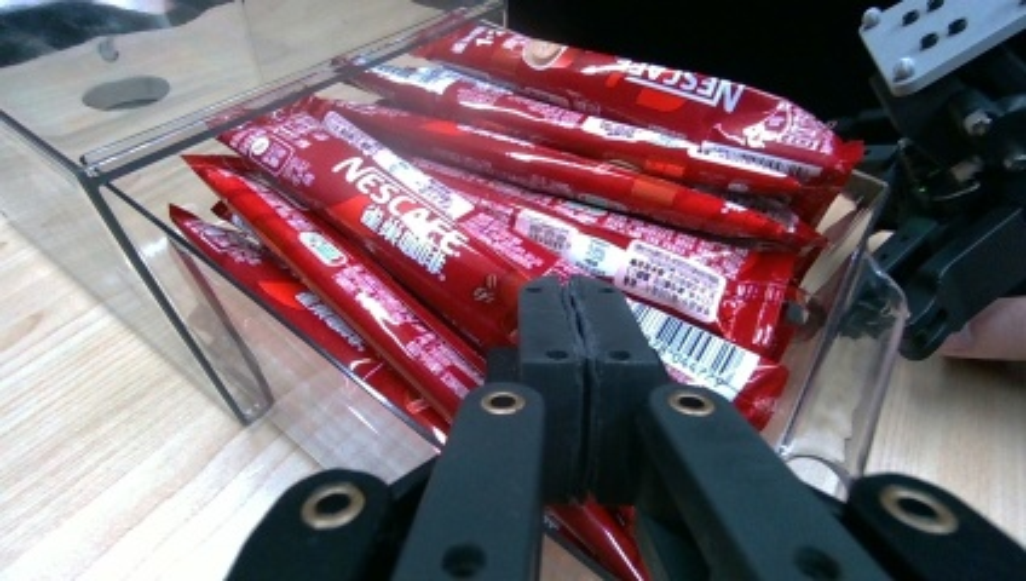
How broad is the red Nescafe stick sachet @ 543,168? Report lengths in cm. About 1.1 centimeters
Compute the real length of the red Nescafe stick sachet @ 543,168. Report lengths in cm. About 13.5 centimeters
Which one's nearer, the box or the red Nescafe stick sachet @ 543,168? The red Nescafe stick sachet
